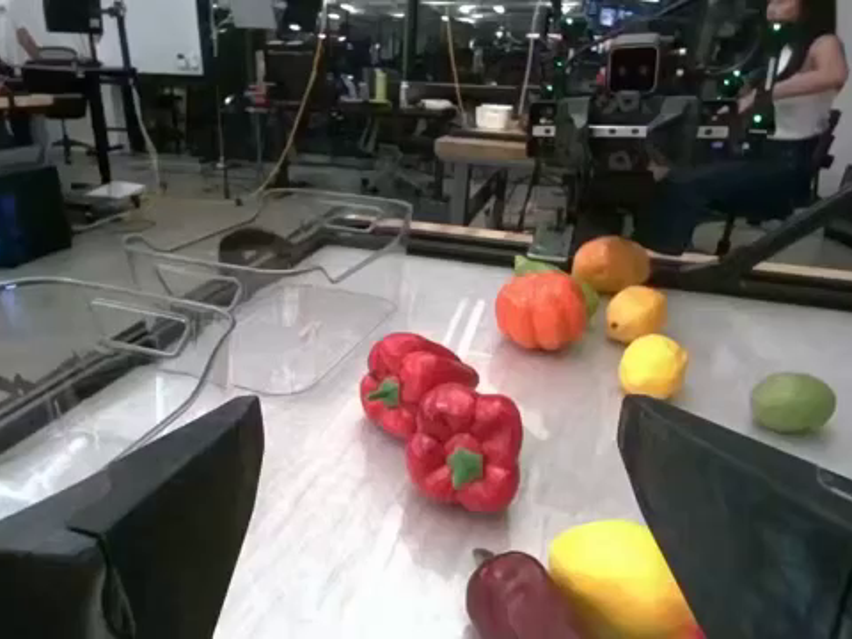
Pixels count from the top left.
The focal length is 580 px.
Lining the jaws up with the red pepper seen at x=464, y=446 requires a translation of 3 cm right and 12 cm down.
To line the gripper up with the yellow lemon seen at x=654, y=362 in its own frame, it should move 19 cm right and 12 cm down.
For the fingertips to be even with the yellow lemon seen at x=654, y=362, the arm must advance 31 cm.
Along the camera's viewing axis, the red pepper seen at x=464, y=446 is 32 cm out.
